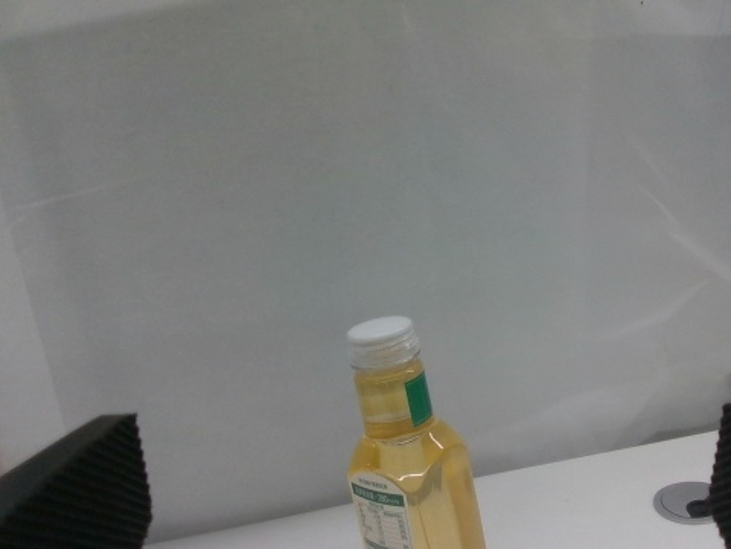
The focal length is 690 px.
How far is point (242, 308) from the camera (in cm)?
57.7
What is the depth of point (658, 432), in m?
0.650
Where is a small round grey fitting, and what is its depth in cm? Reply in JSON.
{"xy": [679, 497], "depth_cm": 52.0}
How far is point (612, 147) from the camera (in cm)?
58.3
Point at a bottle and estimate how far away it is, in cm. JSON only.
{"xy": [410, 473], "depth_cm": 36.0}
